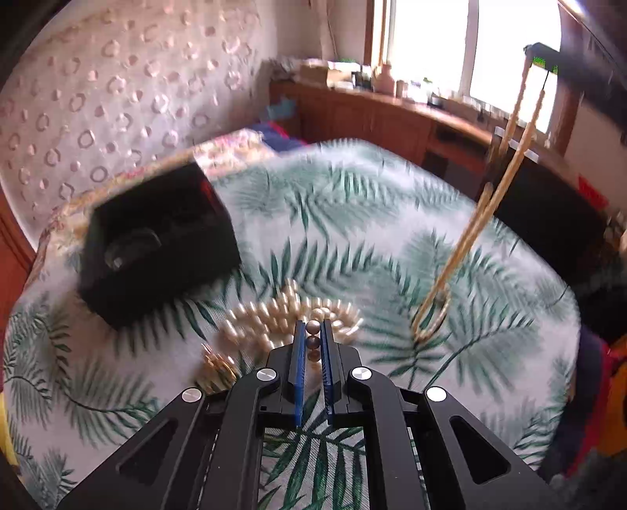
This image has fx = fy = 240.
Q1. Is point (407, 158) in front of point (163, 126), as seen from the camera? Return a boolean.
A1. True

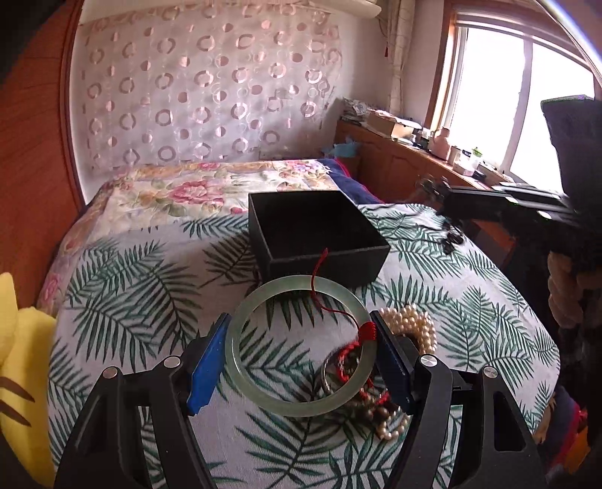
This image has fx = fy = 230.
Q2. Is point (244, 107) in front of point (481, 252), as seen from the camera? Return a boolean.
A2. False

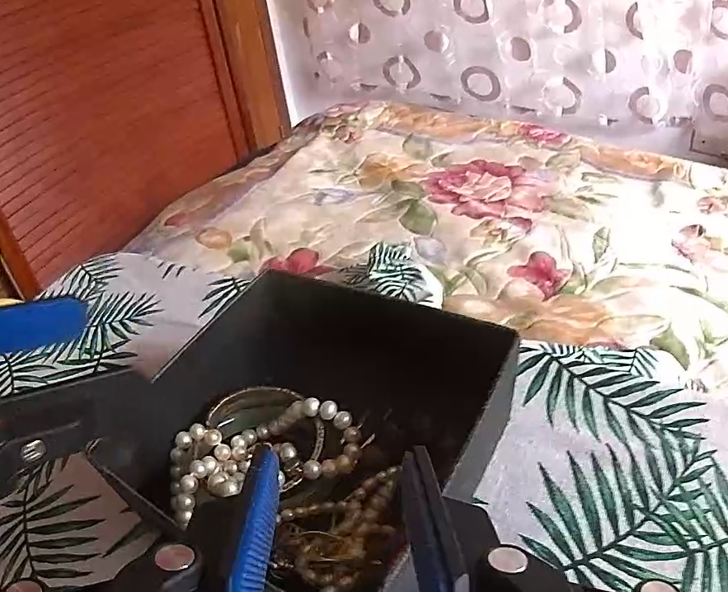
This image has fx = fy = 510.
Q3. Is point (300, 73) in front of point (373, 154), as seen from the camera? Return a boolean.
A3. False

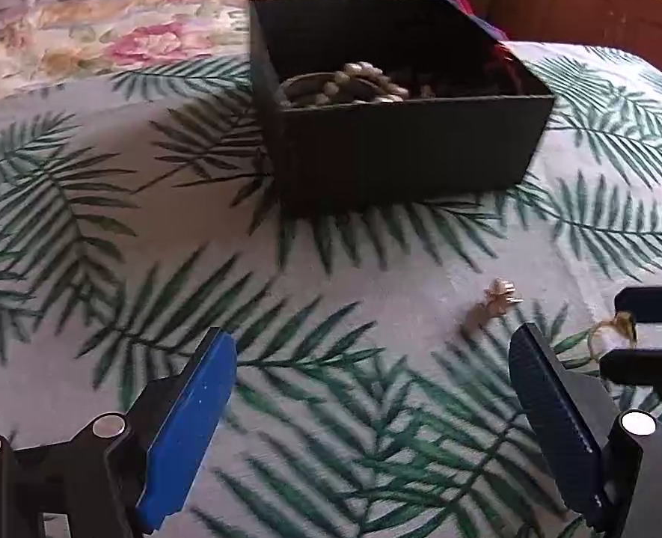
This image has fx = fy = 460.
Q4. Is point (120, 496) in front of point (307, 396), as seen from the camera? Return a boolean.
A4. True

